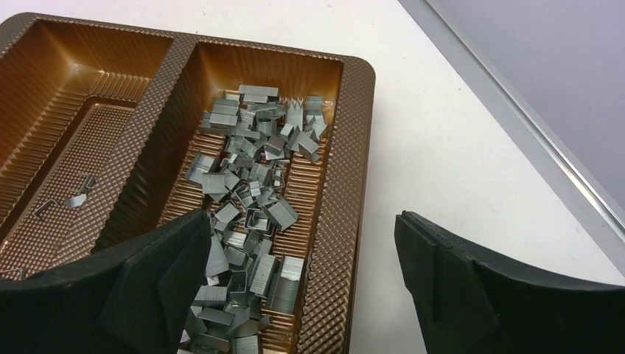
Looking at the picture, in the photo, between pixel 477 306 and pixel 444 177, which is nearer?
pixel 477 306

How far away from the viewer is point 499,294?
7.1 cm

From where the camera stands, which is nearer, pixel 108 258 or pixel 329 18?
pixel 108 258

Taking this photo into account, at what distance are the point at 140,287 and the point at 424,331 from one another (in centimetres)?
9.7

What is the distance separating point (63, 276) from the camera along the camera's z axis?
71 millimetres

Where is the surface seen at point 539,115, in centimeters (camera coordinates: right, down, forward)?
(19.7, -5.2, 27.2)

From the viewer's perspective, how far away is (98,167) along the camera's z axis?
212 mm

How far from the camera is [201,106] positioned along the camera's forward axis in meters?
0.22

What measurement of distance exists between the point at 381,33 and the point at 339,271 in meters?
0.23

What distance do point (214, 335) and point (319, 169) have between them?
0.358ft

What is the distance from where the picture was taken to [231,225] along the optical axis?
188 mm

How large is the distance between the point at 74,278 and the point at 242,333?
103 mm

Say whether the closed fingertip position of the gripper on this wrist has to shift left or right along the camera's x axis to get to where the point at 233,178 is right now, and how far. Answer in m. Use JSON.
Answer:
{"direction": "left", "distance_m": 0.045}

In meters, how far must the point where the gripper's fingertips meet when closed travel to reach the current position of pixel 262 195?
0.05

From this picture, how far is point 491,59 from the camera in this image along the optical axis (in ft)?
1.00

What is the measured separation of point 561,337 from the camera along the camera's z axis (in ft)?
0.18

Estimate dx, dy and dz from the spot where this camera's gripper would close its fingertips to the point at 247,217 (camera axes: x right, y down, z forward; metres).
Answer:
(-0.034, 0.006, 0.038)

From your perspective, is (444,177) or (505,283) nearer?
(505,283)

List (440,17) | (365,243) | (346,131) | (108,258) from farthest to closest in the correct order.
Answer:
(440,17) → (365,243) → (346,131) → (108,258)

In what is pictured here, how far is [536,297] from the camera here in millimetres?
60

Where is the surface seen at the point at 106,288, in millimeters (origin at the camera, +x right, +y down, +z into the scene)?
(-47, 26, 73)

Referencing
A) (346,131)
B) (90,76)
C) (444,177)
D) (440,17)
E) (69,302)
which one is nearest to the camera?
(69,302)

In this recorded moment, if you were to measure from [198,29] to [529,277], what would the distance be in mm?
303

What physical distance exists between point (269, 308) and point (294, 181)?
0.250 ft

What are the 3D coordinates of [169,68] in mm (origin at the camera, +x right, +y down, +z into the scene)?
(-86, -65, 193)

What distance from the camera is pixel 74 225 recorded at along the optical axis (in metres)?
0.14

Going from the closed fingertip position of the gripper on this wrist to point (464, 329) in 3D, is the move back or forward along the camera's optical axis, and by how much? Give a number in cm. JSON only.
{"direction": "back", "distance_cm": 6.2}
